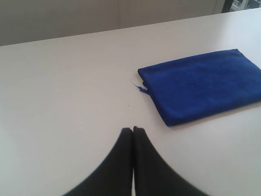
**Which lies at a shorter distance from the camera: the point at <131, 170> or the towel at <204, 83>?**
the point at <131, 170>

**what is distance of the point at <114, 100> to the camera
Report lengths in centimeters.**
45.5 centimeters

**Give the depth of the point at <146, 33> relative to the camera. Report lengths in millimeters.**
663 millimeters

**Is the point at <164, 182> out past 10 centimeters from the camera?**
no

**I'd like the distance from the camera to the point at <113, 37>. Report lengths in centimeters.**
64.8 centimeters

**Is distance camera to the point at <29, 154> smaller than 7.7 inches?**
no

